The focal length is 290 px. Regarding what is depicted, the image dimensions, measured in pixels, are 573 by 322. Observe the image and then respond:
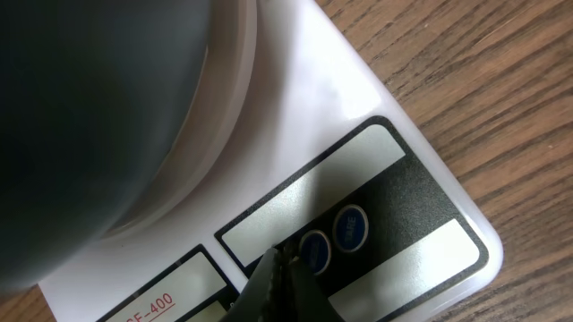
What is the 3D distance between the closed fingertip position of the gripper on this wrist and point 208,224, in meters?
0.029

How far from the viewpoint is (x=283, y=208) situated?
0.094m

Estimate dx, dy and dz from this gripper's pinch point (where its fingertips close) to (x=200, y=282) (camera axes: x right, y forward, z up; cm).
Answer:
(-2.9, 0.6, -0.9)

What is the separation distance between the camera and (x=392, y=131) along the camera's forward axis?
87 mm

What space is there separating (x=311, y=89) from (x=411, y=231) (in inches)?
2.11

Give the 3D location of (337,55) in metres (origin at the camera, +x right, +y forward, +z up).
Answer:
(0.016, 0.090, 0.033)

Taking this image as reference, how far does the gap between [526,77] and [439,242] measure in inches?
2.52

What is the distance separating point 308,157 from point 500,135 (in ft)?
0.220

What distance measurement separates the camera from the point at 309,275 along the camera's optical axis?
0.242ft

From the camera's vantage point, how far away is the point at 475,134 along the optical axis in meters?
0.100

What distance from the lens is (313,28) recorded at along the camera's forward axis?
92 mm

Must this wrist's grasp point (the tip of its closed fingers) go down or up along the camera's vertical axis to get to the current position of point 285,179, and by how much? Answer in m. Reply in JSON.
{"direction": "up", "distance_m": 0.028}

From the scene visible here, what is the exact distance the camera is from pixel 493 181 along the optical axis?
0.099 meters

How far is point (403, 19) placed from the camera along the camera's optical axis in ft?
0.349

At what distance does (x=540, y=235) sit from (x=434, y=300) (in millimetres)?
43

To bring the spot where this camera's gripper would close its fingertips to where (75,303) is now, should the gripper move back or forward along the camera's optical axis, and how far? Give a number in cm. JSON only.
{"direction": "forward", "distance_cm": 1.8}

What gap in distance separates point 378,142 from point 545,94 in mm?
61

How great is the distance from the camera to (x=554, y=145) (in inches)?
3.73

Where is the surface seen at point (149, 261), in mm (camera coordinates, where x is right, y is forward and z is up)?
(-50, 104, -36)

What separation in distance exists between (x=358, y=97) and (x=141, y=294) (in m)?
0.104

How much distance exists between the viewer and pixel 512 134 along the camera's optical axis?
0.098 m

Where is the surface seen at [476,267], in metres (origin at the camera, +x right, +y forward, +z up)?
(0.057, 0.087, -0.032)
